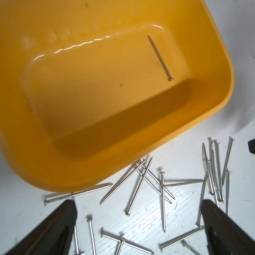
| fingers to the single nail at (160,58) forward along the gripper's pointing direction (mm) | 176 |
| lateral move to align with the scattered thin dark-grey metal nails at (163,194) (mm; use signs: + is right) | 32 |
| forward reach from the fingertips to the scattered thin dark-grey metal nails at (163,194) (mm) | 70 |
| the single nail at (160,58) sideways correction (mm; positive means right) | 32 |
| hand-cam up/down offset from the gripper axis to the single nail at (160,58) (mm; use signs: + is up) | 74 |
